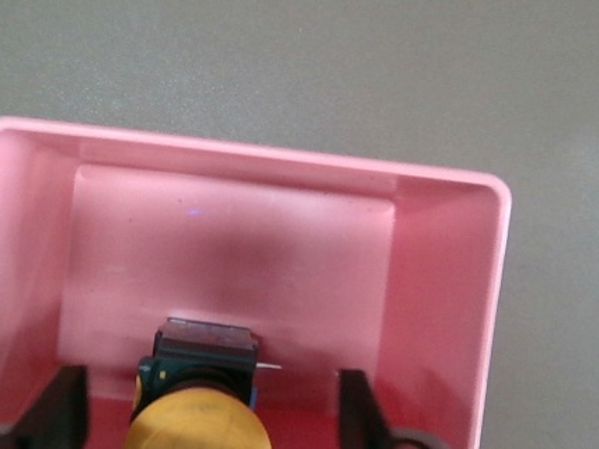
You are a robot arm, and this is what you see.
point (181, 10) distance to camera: 20.1 cm
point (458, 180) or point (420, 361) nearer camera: Point (458, 180)
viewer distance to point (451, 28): 21.9 cm
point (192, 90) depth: 20.5 cm
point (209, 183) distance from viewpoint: 20.7 cm
